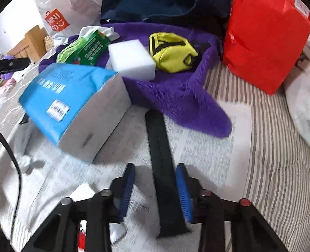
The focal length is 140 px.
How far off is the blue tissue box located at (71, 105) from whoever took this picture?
3.8 inches
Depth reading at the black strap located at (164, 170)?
4.8 inches
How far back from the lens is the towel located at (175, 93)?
4.9 inches
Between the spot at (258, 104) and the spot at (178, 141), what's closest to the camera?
the spot at (178, 141)
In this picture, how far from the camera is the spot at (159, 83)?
7.0 inches
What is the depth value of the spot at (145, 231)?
3.7 inches
